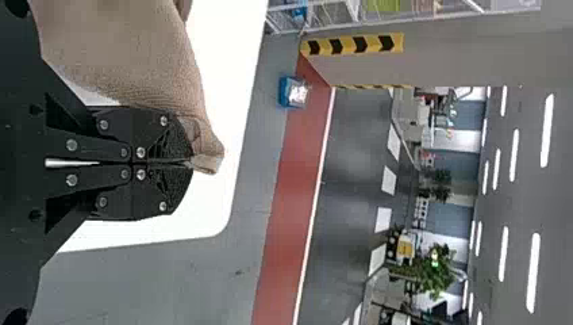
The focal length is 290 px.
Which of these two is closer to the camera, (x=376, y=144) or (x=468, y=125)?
(x=376, y=144)

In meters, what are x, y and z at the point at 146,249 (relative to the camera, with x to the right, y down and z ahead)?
(-0.646, 0.396, 1.305)

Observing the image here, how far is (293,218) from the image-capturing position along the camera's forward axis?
268.2 centimetres

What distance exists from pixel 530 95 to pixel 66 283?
334.00 inches

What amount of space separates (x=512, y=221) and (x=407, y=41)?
6510 mm

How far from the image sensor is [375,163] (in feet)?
17.979

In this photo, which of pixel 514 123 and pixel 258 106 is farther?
pixel 514 123

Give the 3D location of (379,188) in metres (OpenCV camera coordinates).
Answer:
(1.826, 0.571, 6.081)

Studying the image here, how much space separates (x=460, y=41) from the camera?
1.897 m

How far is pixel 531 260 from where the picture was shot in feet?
15.975

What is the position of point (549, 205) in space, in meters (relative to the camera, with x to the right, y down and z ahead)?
(4.119, 0.698, 4.636)

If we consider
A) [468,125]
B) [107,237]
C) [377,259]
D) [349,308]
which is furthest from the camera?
[468,125]

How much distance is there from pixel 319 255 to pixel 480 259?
333.95 inches

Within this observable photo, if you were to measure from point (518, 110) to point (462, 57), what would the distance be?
6.949 meters

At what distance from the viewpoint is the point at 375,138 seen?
5.278 metres

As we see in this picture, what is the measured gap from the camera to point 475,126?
37.980 feet

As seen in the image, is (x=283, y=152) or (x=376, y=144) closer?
(x=283, y=152)

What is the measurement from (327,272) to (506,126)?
7689 millimetres

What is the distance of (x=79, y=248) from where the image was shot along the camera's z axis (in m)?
0.318

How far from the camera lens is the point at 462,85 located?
2.486 metres

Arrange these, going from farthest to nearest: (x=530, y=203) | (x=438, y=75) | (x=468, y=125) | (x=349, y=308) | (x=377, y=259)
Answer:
(x=468, y=125)
(x=377, y=259)
(x=530, y=203)
(x=349, y=308)
(x=438, y=75)

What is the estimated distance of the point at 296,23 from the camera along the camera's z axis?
1.808 meters

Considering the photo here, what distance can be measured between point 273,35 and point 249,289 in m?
1.821
